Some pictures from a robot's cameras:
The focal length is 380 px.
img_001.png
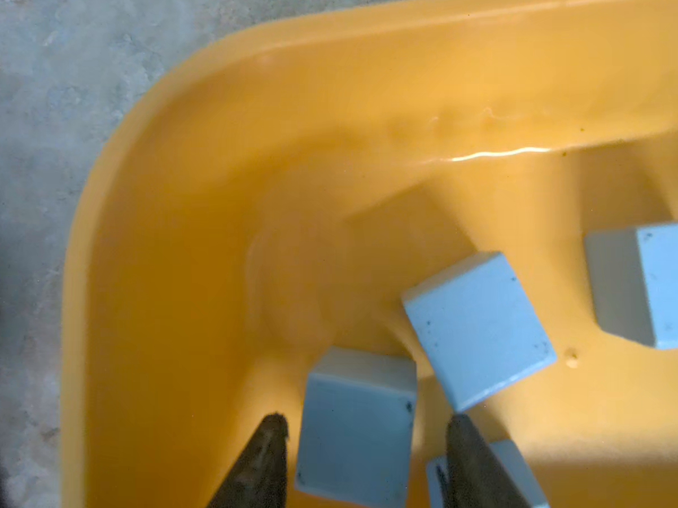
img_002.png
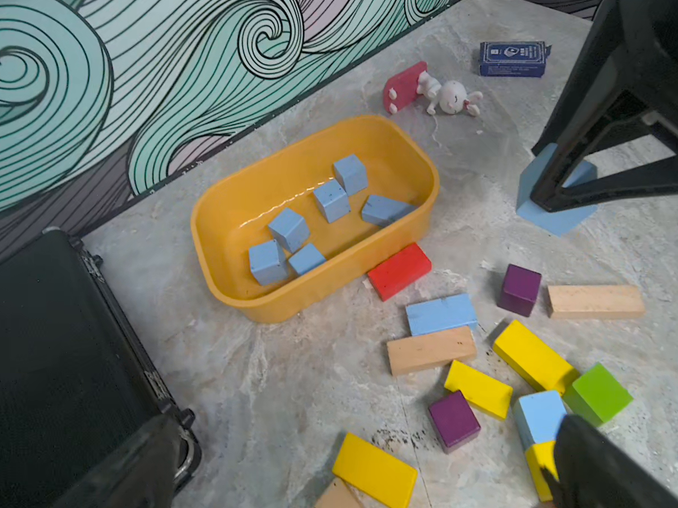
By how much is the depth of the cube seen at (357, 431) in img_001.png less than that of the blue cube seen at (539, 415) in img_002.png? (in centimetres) 17.5
